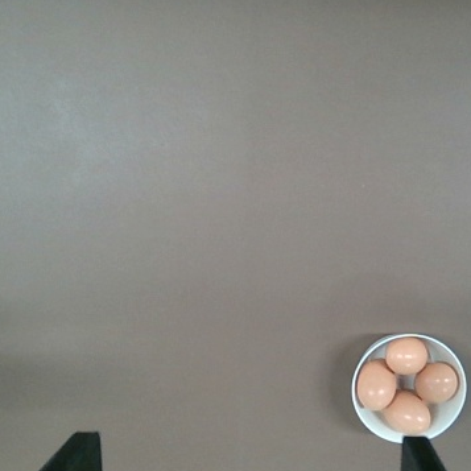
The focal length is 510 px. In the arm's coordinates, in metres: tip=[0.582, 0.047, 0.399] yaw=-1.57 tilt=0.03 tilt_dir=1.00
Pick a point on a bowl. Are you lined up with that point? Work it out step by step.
Bowl: pixel (442, 413)
Where the gripper would land: (285, 278)
Error right in the image ≈ 0.166 m
Error up in the image ≈ -0.142 m
Image right, in the arm's axes = (cos(yaw), sin(yaw)) = (cos(-1.57), sin(-1.57)) = (0.001, -1.000)
Image up, in the arm's axes = (-sin(yaw), cos(yaw)) = (1.000, 0.001)
Move = error right × image right + error up × image up = 0.166 × (0.001, -1.000) + (-0.142) × (1.000, 0.001) = (-0.142, -0.166) m
Target = tip + move = (0.582, 0.047) + (-0.142, -0.166) = (0.440, -0.119) m
Length of the move = √((-0.142)² + (-0.166)²) = 0.218 m
Lined up (within 0.02 m)? 0.218 ≥ 0.02, so no
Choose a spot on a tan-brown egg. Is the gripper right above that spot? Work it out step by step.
Tan-brown egg: pixel (437, 383)
Where the gripper would land: (285, 278)
Error right in the image ≈ 0.156 m
Error up in the image ≈ -0.104 m
Image right, in the arm's axes = (cos(yaw), sin(yaw)) = (cos(-1.57), sin(-1.57)) = (0.001, -1.000)
Image up, in the arm's axes = (-sin(yaw), cos(yaw)) = (1.000, 0.001)
Move = error right × image right + error up × image up = 0.156 × (0.001, -1.000) + (-0.104) × (1.000, 0.001) = (-0.104, -0.156) m
Target = tip + move = (0.582, 0.047) + (-0.104, -0.156) = (0.478, -0.109) m
Length of the move = √((-0.104)² + (-0.156)²) = 0.187 m
Lined up (within 0.02 m)? 0.187 ≥ 0.02, so no
